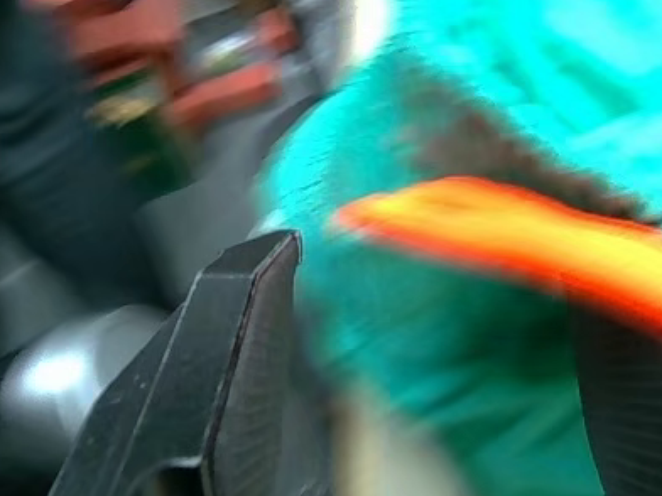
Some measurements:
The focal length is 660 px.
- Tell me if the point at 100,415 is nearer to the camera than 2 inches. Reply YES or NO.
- NO
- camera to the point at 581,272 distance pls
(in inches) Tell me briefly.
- 2.5 inches or so.
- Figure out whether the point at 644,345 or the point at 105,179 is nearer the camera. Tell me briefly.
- The point at 644,345.
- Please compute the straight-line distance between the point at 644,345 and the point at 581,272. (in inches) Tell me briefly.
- Roughly 0.4 inches in a straight line.
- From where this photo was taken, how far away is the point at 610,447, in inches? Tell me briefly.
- 2.9 inches, roughly.
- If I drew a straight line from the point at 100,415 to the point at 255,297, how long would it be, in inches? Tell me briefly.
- Estimated: 0.8 inches.
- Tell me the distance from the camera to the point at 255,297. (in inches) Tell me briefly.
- Approximately 3.0 inches.
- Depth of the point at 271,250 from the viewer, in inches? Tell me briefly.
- Estimated at 3.3 inches.
